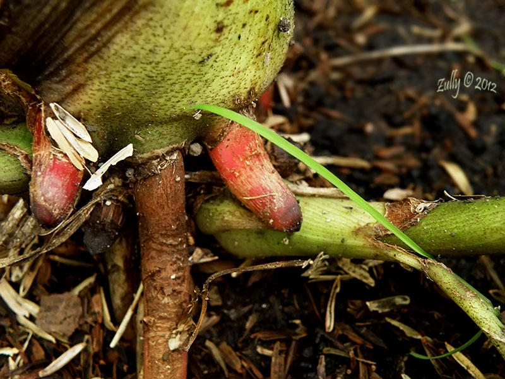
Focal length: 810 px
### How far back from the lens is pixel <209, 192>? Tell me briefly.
Estimated at 0.189 m.

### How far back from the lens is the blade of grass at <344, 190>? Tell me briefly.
Estimated at 0.163 m.

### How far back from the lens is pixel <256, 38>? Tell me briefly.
Estimated at 0.159 m.

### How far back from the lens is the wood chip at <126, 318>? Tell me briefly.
Estimated at 0.194 m.

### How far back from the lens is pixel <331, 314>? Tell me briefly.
Estimated at 0.196 m.

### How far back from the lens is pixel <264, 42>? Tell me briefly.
Estimated at 0.161 m.

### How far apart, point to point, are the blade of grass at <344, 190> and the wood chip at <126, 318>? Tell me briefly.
Around 0.065 m, point to point.

